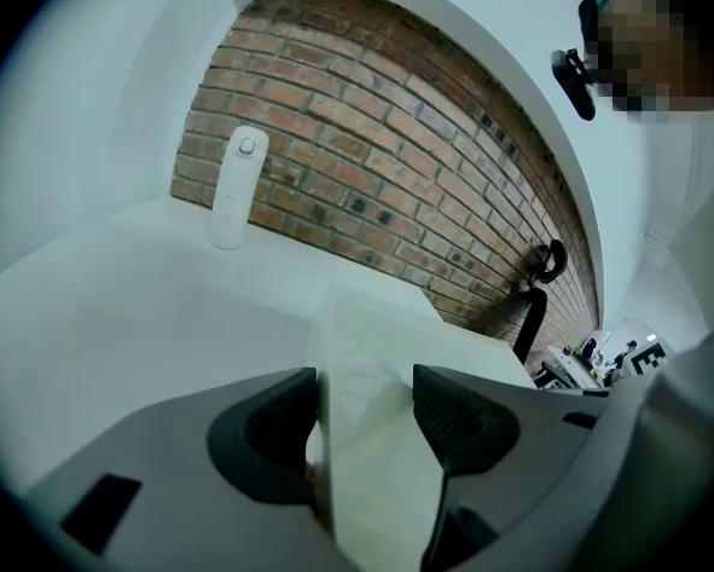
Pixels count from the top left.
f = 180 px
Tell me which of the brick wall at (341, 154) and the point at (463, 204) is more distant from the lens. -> The point at (463, 204)
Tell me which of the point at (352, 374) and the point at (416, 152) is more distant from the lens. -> The point at (416, 152)
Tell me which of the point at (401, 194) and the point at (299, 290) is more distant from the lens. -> The point at (401, 194)
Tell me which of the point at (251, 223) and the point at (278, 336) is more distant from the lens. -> The point at (251, 223)
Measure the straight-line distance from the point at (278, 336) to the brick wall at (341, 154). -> 423 millimetres
